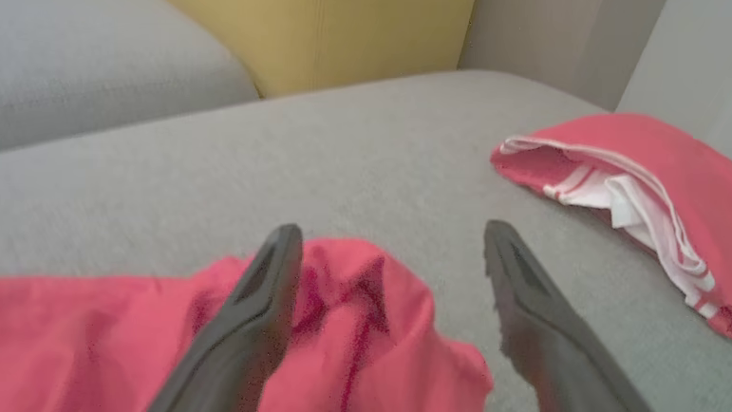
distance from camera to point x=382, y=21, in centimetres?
57.3
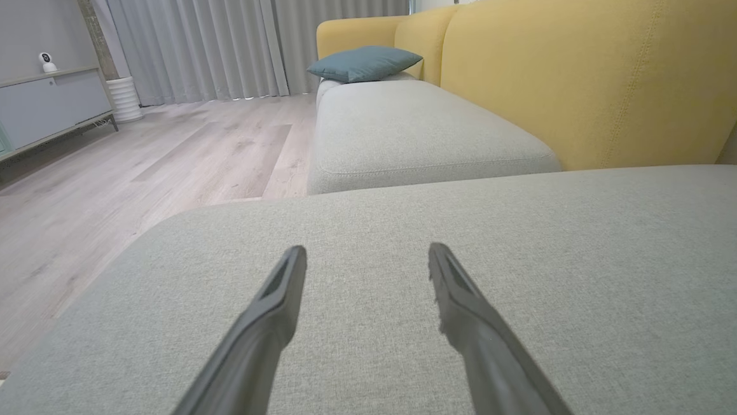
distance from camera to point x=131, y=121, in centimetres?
282.5
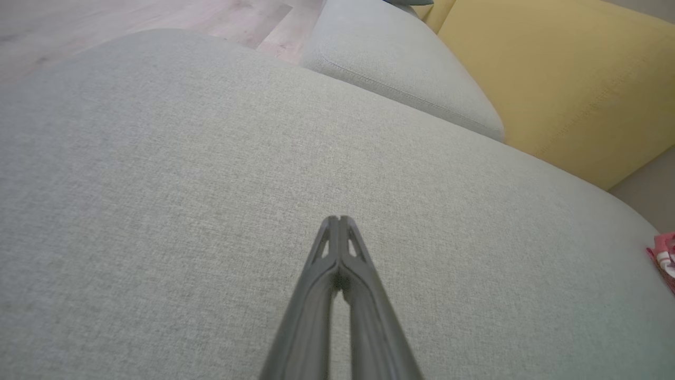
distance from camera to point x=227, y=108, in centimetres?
25.3
